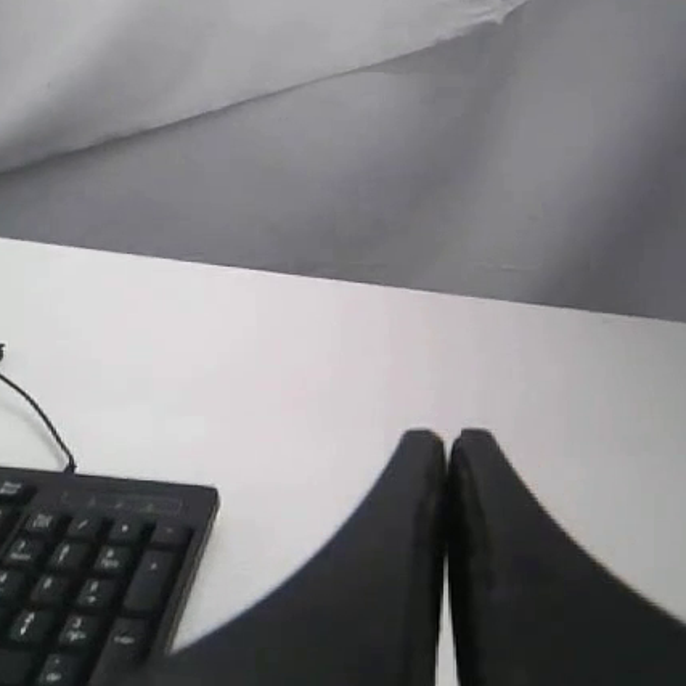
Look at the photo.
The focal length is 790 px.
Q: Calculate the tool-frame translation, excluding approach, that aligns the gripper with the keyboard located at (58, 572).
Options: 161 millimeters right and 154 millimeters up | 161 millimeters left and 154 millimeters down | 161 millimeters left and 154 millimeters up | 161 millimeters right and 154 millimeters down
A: 161 millimeters left and 154 millimeters down
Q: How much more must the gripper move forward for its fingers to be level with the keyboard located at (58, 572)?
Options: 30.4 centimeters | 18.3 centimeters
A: 18.3 centimeters
